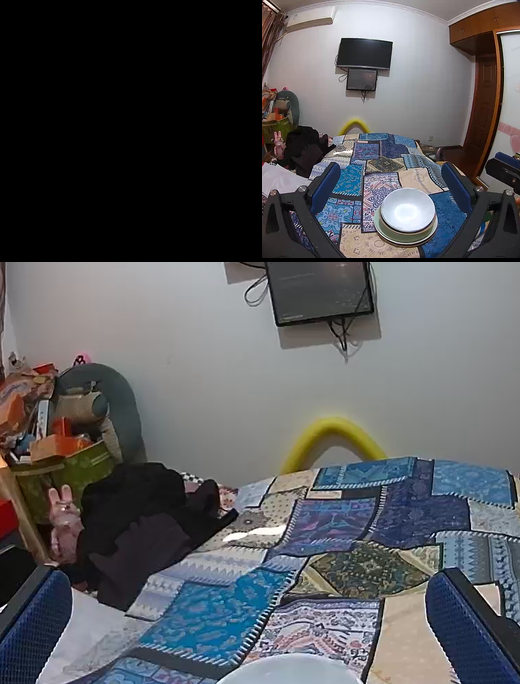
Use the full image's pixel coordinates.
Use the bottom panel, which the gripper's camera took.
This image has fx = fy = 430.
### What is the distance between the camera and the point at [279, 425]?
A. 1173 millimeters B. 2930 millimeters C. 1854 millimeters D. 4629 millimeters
C. 1854 millimeters

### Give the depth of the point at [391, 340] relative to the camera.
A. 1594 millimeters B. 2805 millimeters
A. 1594 millimeters

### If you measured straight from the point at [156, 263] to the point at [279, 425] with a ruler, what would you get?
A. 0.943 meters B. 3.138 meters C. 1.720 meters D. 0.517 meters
A. 0.943 meters

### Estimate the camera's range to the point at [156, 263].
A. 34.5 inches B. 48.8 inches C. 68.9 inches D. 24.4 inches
C. 68.9 inches

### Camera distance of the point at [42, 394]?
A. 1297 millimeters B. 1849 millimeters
B. 1849 millimeters

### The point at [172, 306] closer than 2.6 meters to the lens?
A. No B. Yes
B. Yes

